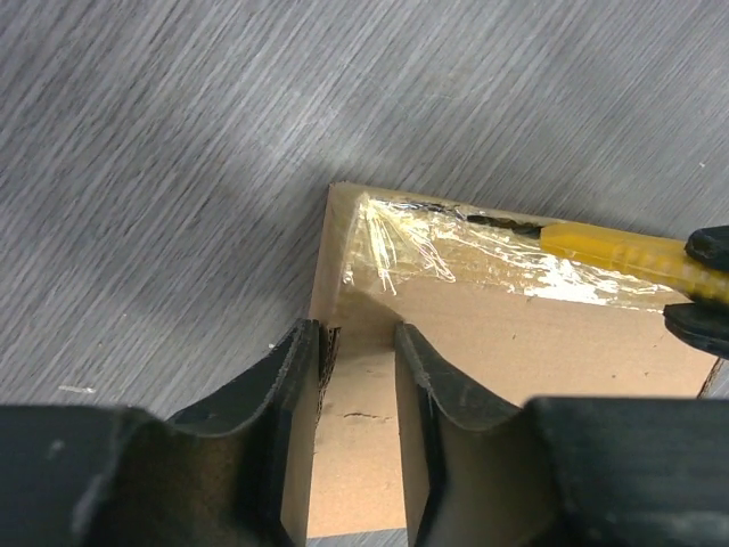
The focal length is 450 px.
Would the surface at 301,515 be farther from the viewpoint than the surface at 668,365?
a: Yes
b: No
b

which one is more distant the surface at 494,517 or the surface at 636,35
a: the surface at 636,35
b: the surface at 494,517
a

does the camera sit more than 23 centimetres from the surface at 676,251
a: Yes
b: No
b

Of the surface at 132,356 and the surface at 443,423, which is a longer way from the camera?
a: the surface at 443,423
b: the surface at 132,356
b

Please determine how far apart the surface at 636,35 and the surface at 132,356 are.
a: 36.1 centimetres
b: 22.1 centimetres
b

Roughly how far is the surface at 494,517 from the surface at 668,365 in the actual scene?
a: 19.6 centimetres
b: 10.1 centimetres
a

